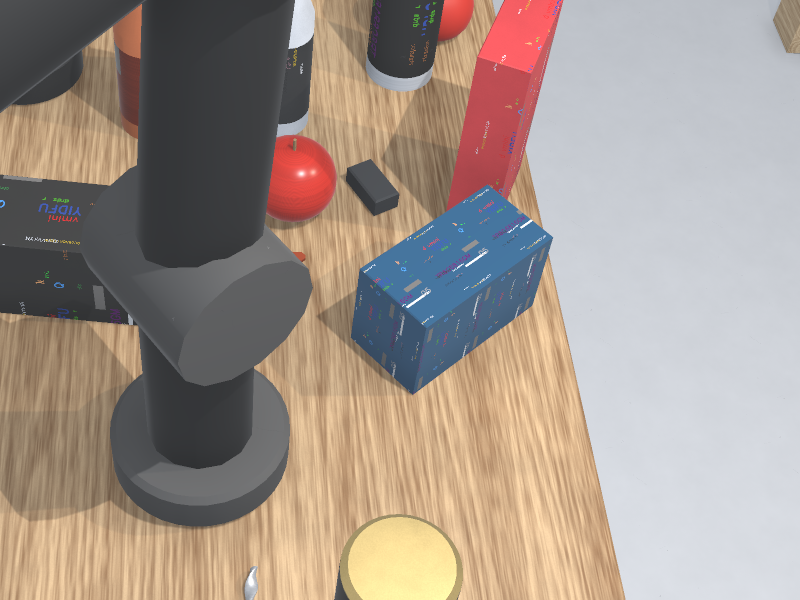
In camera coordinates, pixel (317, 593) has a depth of 31 inches.
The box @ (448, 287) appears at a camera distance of 33 inches.
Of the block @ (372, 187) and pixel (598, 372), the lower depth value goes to the block @ (372, 187).
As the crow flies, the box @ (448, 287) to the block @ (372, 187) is 6 inches.
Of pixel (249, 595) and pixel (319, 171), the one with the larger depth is pixel (319, 171).
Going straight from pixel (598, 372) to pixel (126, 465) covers 54 inches.
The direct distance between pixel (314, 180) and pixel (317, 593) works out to 12 inches.
